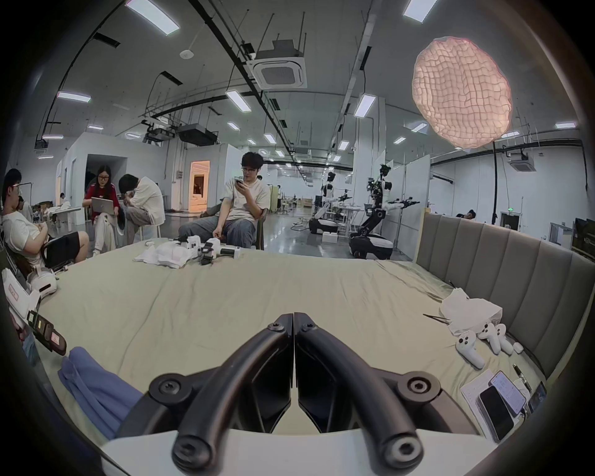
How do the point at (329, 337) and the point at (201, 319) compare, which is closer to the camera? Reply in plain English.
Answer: Closer: the point at (329, 337)
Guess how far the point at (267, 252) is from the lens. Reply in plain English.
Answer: 1.08 m.
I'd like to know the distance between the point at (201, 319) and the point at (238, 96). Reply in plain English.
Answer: About 4.96 m, straight-line.
